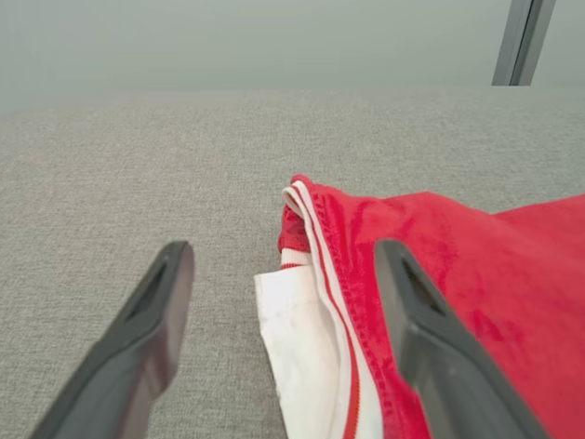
(1) how far away is the surface at (93, 407) from the camera in this shot
I need it in millimetres.
Solution: Roughly 65 mm
(2) Distance of the surface at (76, 147) from the lens in millimetres?
Solution: Roughly 350 mm
(3) depth check: the surface at (324, 312) vs the surface at (436, 364), which is farther
Solution: The surface at (324, 312)
(4) Tell me how far into the scene the surface at (145, 378) sits, measured from the camera. I need it in millimetres.
Solution: Roughly 75 mm
(5) Q: distance between the surface at (76, 147) and the surface at (436, 364) in millimetres?
Solution: Roughly 345 mm
